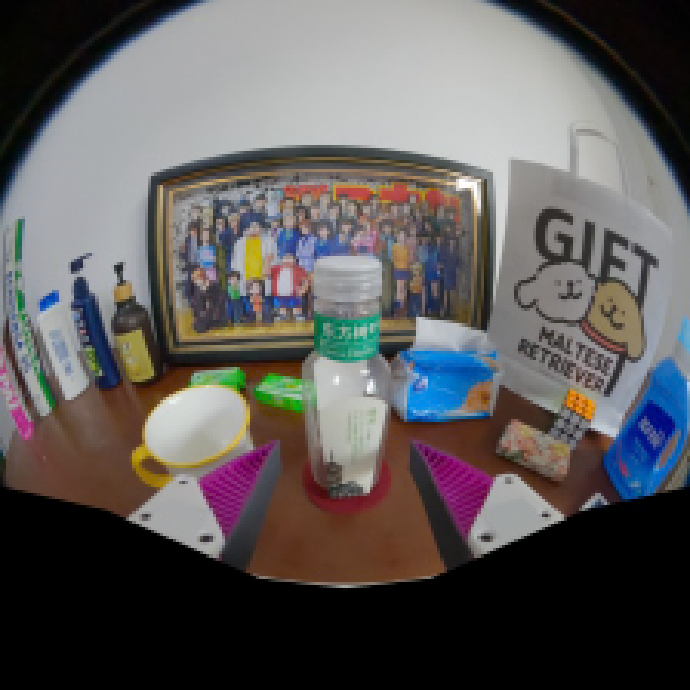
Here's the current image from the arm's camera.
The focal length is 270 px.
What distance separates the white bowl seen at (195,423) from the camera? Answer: 8.5 inches
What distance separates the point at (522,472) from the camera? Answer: 9.0 inches
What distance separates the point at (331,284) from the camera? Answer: 5.8 inches
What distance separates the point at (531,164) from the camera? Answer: 9.1 inches
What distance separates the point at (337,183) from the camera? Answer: 14.4 inches
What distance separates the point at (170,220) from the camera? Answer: 13.2 inches
